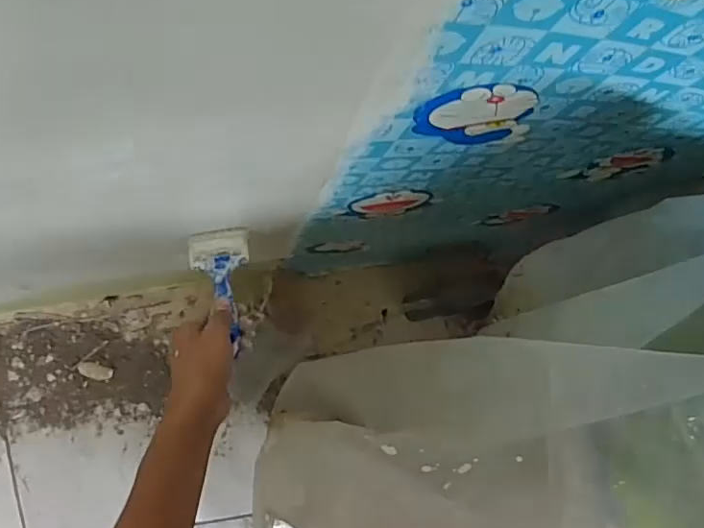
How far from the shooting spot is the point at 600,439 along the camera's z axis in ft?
0.861

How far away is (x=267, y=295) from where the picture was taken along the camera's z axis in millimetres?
1041

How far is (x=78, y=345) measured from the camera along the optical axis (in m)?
0.996

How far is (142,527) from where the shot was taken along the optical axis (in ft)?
1.341

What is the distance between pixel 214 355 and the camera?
0.503m

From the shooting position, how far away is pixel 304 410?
810 millimetres

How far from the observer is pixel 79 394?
0.981m

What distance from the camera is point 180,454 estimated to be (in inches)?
17.57
